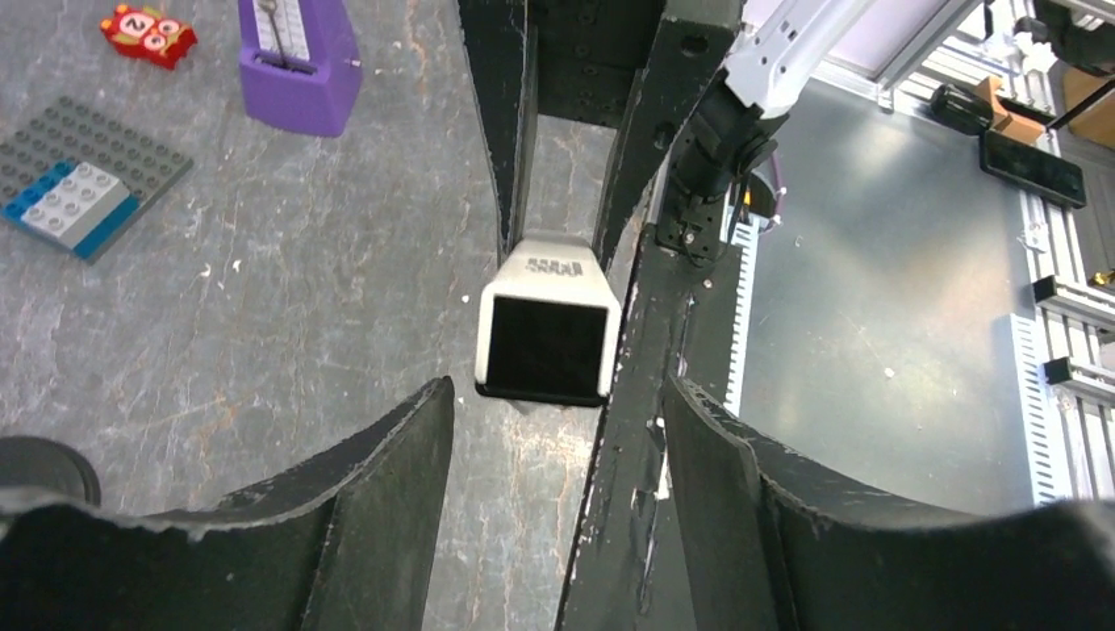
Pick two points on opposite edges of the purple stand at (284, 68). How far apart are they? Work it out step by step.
True size: about 11.2 cm
Opposite edges: (241, 68), (359, 68)
Apparent size = 359 - 241 = 118 px
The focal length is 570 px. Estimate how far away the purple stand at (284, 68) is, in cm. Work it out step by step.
Depth = focal length * true size / apparent size = 570 * 11.2 / 118 = 54.1 cm
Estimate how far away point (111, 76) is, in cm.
54.7
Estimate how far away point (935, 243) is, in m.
0.707
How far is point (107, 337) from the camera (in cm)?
45.5
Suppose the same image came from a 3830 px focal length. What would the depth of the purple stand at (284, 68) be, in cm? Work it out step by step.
Depth = focal length * true size / apparent size = 3830 * 11.2 / 118 = 363.5 cm
